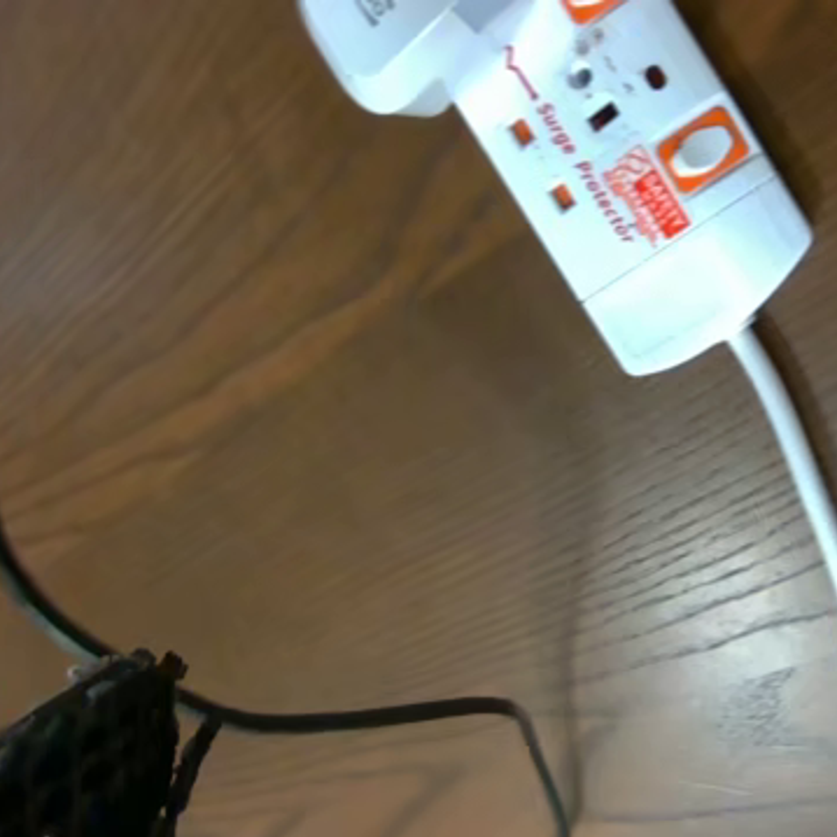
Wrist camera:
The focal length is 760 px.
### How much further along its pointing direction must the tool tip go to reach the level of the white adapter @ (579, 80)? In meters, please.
0.161

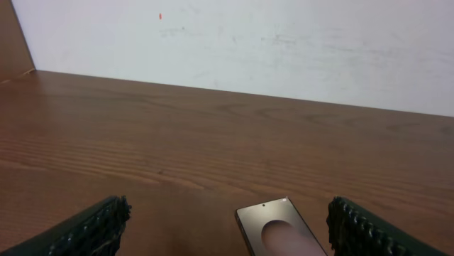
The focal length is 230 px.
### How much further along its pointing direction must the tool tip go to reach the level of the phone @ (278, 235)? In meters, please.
0.107

